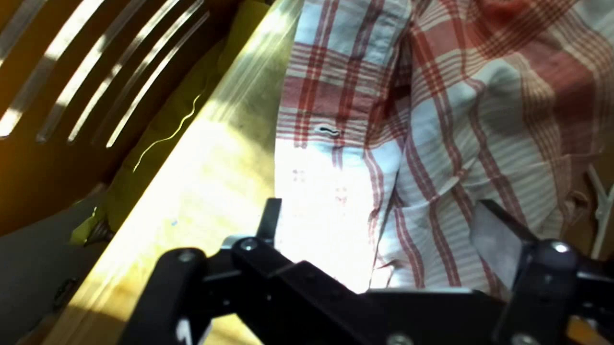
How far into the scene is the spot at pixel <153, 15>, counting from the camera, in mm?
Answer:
333
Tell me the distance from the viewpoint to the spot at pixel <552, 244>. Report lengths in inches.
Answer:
4.6
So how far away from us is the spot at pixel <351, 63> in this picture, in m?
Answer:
0.227
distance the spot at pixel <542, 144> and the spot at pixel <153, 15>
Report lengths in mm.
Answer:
346
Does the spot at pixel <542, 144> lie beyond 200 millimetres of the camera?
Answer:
yes
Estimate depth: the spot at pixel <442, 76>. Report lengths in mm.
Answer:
217
